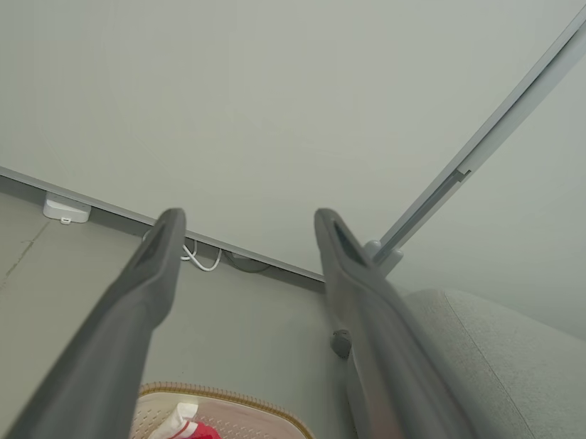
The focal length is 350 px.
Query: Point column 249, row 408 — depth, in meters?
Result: 0.487 m
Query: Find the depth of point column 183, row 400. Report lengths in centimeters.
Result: 45.2 cm
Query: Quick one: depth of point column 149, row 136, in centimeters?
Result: 65.0 cm
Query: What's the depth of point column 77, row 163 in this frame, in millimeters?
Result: 658 mm
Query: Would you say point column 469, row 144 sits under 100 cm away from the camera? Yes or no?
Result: yes
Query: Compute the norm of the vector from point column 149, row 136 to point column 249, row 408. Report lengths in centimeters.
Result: 50.7 cm
